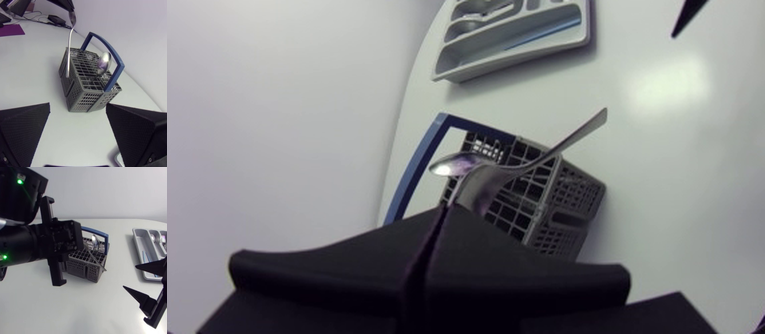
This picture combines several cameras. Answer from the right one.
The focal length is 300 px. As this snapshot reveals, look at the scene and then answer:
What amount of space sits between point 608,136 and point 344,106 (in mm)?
651

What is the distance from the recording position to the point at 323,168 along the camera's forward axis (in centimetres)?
69.8

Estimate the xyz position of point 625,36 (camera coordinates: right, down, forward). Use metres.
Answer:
(0.232, -0.182, 0.363)

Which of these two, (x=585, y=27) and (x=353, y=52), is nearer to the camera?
(x=585, y=27)

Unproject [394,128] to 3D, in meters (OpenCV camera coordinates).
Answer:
(-0.203, -0.109, 0.847)

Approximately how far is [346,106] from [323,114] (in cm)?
7.2

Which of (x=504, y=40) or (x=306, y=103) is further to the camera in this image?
(x=306, y=103)

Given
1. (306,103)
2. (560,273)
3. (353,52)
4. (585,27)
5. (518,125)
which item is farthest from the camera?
(353,52)

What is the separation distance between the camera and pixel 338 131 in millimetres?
733

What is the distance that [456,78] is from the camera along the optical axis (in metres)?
0.615

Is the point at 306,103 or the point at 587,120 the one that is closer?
the point at 587,120

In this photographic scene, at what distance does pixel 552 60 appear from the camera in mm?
461

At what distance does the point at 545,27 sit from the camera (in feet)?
1.584

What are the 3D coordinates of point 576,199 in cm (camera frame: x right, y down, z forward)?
(11.9, 3.8, 31.0)

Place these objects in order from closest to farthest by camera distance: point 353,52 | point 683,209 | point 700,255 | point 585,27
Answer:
point 700,255
point 683,209
point 585,27
point 353,52

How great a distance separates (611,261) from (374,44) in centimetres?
82.5

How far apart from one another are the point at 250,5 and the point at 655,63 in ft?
2.946

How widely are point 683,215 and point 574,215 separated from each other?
0.408 feet

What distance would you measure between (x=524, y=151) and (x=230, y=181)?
0.635m

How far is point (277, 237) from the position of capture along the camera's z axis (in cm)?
59.9

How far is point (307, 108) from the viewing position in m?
0.680

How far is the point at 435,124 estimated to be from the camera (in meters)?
0.267

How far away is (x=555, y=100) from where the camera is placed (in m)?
0.439
